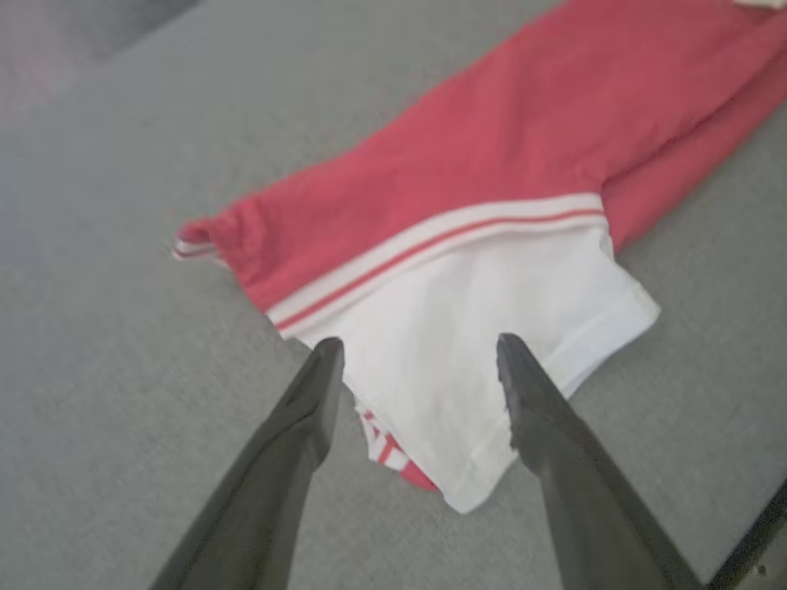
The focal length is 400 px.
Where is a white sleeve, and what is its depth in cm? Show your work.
Location: (469, 296)
Opposite edges: (365, 433), (628, 273)
Size in the image = √((628 - 365)² + (433 - 273)²) = 308 px
Actual size ≈ 13.8 cm
Distance = focal length × actual size / size in the image = 400 × 13.8 / 308 = 17.9 cm
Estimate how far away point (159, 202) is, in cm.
21.6
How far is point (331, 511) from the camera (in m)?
0.175
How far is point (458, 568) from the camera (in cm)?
17.2
